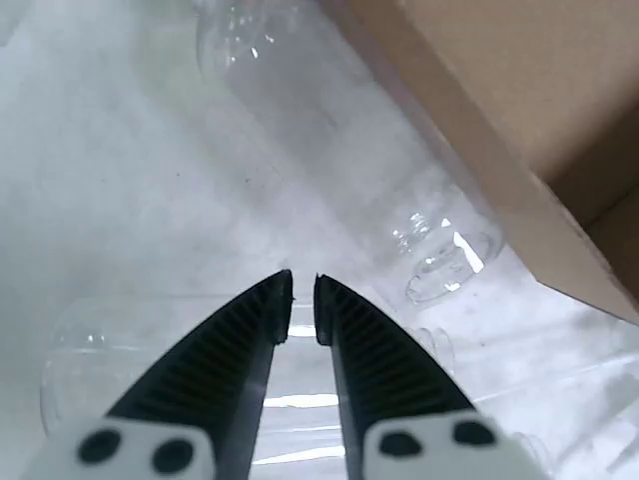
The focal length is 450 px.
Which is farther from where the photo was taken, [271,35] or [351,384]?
[271,35]

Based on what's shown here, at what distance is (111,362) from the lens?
153mm

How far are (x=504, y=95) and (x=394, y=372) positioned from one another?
10.7cm

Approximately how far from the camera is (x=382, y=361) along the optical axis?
0.10 metres

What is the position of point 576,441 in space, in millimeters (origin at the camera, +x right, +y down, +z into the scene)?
(97, 79, 176)

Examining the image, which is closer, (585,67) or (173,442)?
(173,442)

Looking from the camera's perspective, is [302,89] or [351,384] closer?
[351,384]

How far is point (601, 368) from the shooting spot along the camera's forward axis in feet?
0.57

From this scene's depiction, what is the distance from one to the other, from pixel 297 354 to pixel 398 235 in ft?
0.18

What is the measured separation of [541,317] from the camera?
168mm

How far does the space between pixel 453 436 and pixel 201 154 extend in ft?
0.37

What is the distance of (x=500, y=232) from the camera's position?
0.16 m

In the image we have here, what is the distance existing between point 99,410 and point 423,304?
0.12 metres

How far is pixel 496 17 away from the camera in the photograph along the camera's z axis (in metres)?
0.15

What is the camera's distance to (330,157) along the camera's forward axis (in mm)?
152

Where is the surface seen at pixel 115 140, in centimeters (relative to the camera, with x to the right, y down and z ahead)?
(-6.8, -3.2, 14.4)

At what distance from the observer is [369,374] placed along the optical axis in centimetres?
9.5

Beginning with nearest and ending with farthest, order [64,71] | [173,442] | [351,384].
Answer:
1. [173,442]
2. [351,384]
3. [64,71]

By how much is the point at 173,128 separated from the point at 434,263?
3.92 inches

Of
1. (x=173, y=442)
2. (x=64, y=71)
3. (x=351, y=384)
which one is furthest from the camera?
(x=64, y=71)

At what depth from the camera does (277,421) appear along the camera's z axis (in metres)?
0.16

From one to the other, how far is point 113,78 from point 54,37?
2.1cm

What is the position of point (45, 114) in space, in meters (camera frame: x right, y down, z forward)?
(-0.088, -0.039, 0.141)
